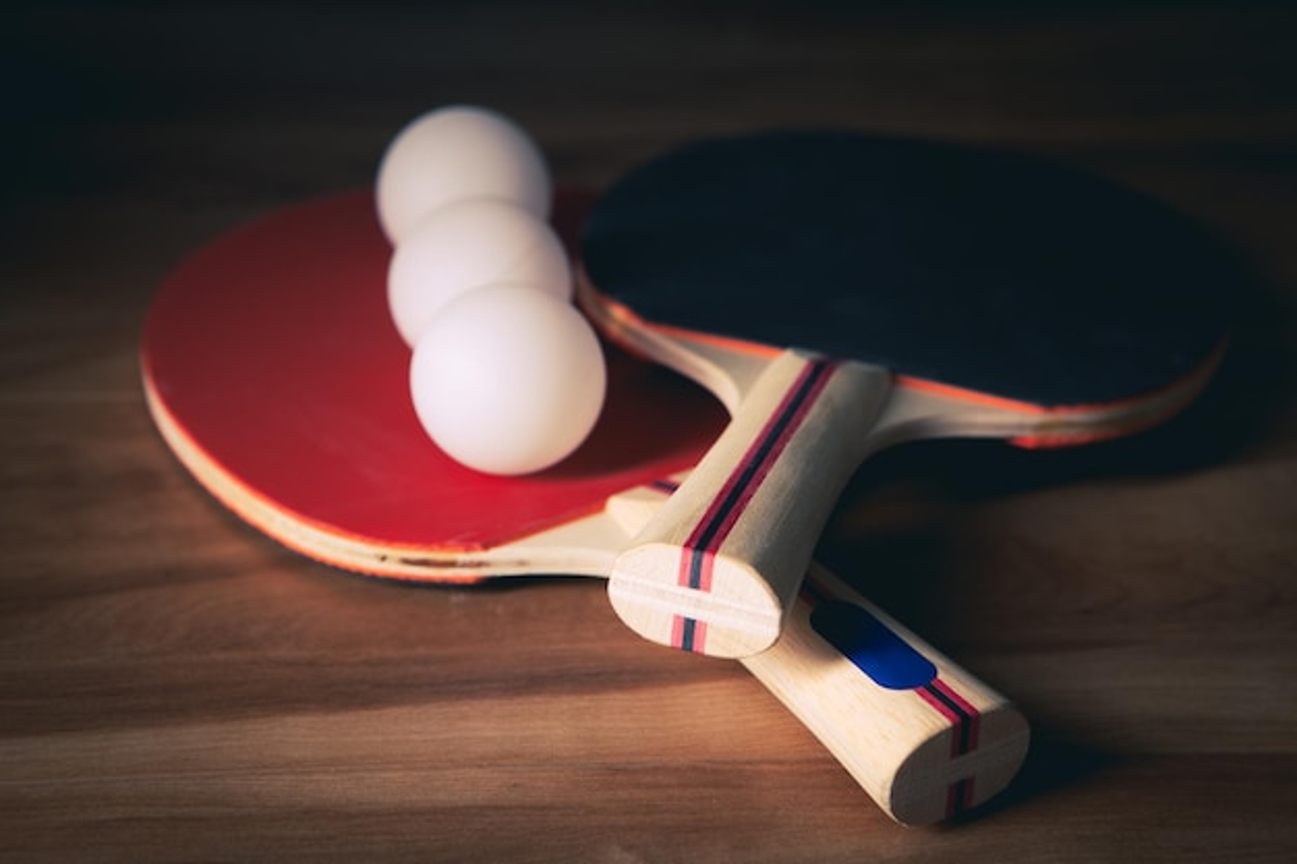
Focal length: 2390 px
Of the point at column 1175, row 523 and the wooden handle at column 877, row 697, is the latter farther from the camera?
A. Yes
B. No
B
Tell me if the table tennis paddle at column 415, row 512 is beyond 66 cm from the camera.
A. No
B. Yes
A
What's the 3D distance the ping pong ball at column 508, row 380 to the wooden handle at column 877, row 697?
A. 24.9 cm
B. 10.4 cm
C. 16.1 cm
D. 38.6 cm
B
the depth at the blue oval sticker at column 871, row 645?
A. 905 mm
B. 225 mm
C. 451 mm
C
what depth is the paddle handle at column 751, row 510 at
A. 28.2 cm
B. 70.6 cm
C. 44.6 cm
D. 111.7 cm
C
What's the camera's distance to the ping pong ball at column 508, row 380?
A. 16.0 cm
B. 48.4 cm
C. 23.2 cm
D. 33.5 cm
B
